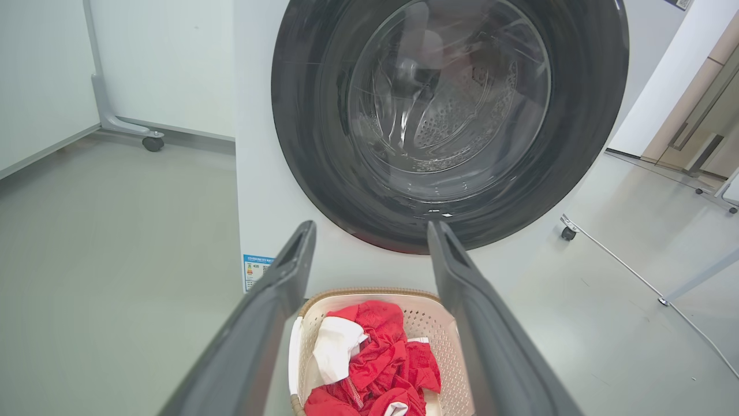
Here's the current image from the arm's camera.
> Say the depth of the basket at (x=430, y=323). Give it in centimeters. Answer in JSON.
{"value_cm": 56.5}
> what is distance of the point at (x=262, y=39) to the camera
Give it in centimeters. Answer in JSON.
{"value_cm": 35.1}
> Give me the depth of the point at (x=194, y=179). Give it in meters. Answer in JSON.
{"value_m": 1.010}
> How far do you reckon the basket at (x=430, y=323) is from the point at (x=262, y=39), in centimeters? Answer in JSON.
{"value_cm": 55.2}
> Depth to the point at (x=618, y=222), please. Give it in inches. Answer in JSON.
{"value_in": 61.1}
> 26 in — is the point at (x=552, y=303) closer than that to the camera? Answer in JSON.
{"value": false}
